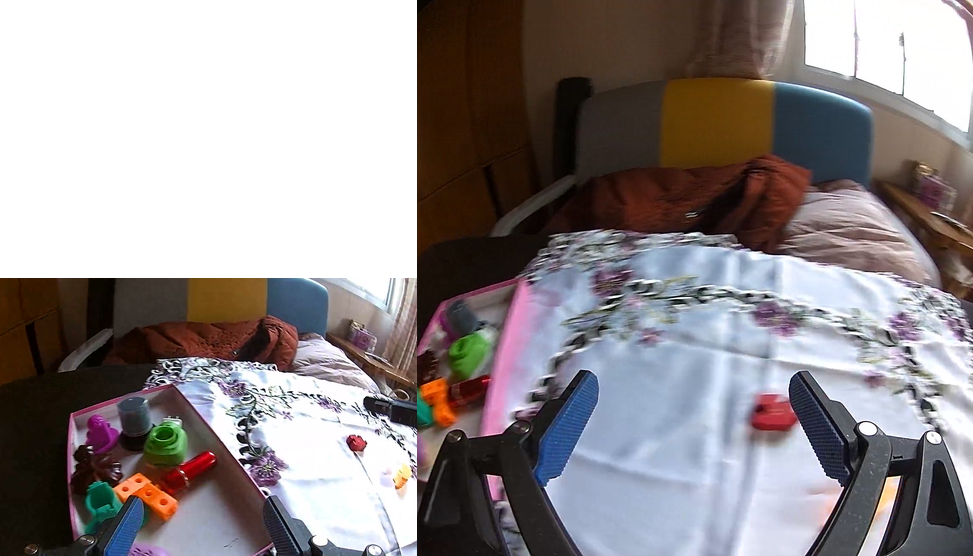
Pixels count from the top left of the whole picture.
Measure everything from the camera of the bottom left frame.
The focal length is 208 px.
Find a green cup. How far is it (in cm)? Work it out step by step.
Pixel: (167, 444)
Opposite edges: (145, 441), (187, 444)
Size in pixels = √((187 − 145)² + (444 − 441)²) = 42 px
Real size ≈ 5.1 cm
Distance from the camera = focal length × real size / size in pixels = 208 × 5.1 / 42 = 25.3 cm
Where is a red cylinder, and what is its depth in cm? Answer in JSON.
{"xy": [189, 471], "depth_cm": 23.0}
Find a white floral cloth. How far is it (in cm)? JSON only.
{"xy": [309, 449], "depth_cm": 30.4}
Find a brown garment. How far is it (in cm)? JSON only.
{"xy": [207, 341], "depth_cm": 73.3}
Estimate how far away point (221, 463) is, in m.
0.261
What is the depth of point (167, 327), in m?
0.752
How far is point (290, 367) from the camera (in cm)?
68.4
